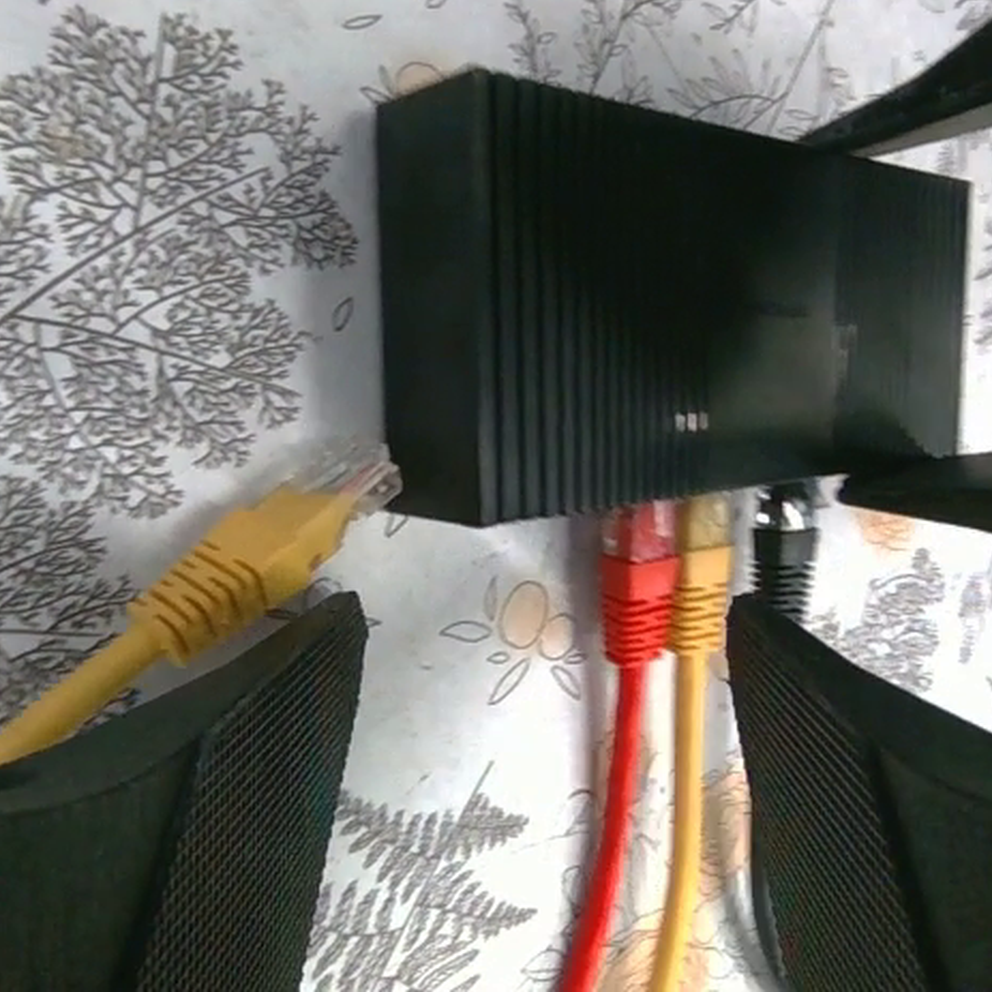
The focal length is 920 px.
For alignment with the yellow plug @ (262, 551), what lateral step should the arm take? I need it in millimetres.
My estimate is 40 mm left.
